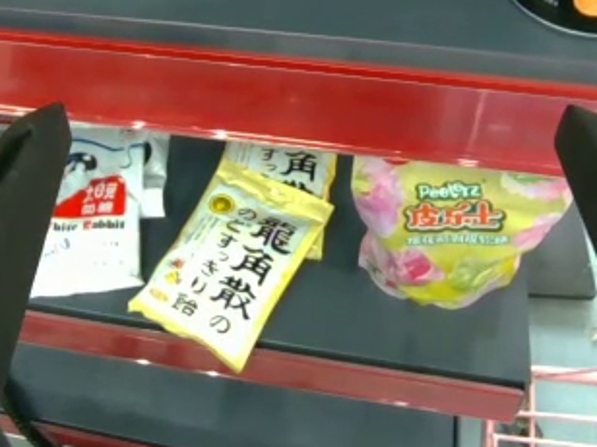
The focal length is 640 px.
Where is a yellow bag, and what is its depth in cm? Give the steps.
Pixel: (233, 254)
Endpoints: (185, 335), (276, 182)
Span in the image = √((276 - 185)² + (335 - 182)²) = 178 px
Physical span ≈ 18.7 cm
Distance = focal length · physical span / span in the image = 640 · 18.7 / 178 = 67.2 cm
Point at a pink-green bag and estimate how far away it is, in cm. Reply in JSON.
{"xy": [458, 217], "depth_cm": 53.3}
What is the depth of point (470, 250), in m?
0.56
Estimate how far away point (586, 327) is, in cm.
115.0
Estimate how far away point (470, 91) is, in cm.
24.4
